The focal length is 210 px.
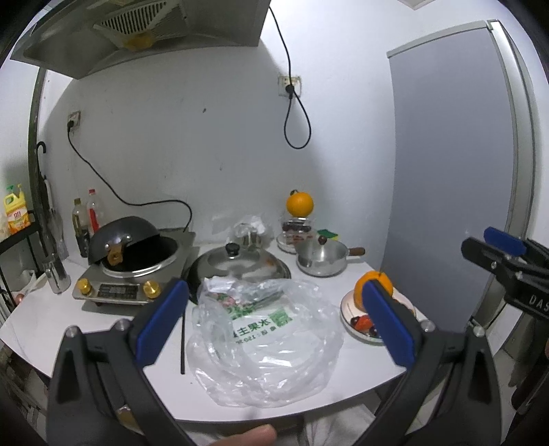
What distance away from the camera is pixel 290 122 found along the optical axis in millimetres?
763

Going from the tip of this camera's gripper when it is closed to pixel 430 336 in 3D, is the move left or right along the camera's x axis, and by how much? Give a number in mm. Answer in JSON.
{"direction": "right", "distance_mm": 61}

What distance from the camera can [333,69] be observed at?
2.341 ft

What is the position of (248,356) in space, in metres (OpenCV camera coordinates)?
(-0.047, 0.251, 0.334)

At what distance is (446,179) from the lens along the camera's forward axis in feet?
1.470

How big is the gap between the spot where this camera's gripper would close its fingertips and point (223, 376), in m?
0.256

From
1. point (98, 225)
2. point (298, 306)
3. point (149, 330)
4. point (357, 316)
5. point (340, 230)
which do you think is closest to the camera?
point (149, 330)

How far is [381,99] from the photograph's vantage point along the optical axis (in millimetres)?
788

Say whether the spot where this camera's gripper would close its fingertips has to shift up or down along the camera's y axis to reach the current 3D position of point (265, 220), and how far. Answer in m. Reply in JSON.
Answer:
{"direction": "up", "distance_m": 0.043}

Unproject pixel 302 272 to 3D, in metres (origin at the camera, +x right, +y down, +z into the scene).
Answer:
(0.090, 0.154, 0.636)

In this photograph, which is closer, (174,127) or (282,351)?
(282,351)

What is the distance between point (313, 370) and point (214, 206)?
0.673m

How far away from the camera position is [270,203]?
84.5cm

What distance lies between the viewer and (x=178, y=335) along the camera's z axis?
37.0cm

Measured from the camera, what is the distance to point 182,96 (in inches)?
25.61

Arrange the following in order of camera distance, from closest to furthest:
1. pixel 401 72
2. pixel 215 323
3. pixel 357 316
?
pixel 215 323 → pixel 357 316 → pixel 401 72

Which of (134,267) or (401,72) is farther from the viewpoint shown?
(401,72)

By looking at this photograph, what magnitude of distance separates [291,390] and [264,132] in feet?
2.598

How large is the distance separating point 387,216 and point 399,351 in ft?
3.497

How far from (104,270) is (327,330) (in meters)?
0.576

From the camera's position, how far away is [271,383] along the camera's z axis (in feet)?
0.838

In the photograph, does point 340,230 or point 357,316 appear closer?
point 357,316

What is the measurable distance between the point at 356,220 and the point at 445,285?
1.771 ft

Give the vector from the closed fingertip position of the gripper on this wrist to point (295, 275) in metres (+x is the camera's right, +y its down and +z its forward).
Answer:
(0.065, 0.126, 0.489)

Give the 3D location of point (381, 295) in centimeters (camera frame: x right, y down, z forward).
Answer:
(5.3, 3.6, 9.0)

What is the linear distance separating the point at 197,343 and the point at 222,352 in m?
0.060

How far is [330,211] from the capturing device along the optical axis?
0.906 meters
